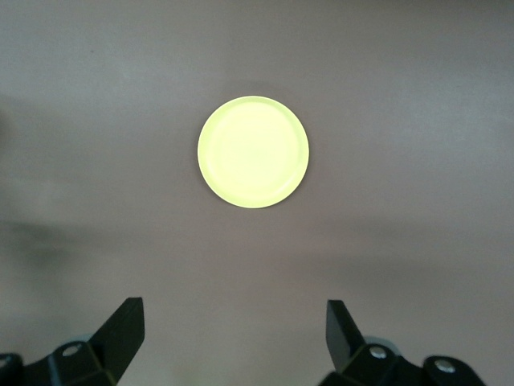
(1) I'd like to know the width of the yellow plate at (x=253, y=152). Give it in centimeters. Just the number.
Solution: 18.7
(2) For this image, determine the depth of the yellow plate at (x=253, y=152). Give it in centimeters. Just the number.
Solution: 52.8
